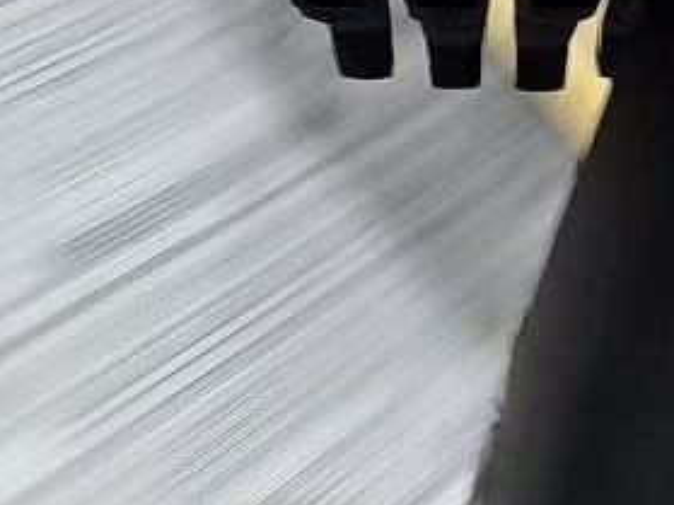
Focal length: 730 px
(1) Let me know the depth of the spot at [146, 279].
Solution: About 67.6 cm from the camera.
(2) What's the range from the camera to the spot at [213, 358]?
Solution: It's 64.7 cm away.
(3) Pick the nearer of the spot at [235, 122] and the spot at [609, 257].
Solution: Closer: the spot at [609, 257]
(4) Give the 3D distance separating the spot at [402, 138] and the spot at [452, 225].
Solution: It's about 10.4 cm.
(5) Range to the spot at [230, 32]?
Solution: Looks like 76.7 cm.
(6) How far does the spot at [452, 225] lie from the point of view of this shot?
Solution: About 67.4 cm.
